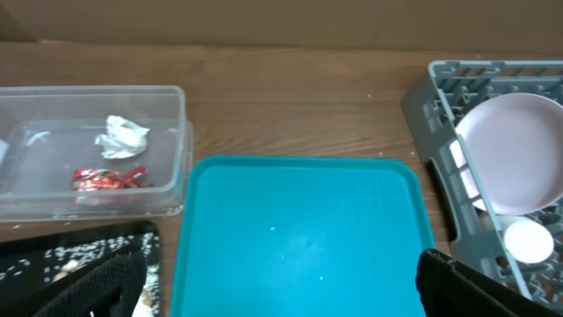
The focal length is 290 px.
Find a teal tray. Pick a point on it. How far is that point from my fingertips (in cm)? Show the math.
Where the fingertips would meet: at (279, 260), depth ≈ 9.5 cm
Teal tray: at (305, 236), depth ≈ 47.1 cm
Forward = object depth - fingertip depth = 47.1 - 9.5 = 37.6 cm
Right of the fingertips ≈ 4.0 cm
Down from the fingertips ≈ 9.3 cm
Straight-line distance = sqrt(forward^2 + right^2 + down^2) = sqrt(37.6^2 + 4.0^2 + 9.3^2) = 38.9 cm
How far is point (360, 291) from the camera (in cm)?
43.9
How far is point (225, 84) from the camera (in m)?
0.610
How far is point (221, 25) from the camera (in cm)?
62.0
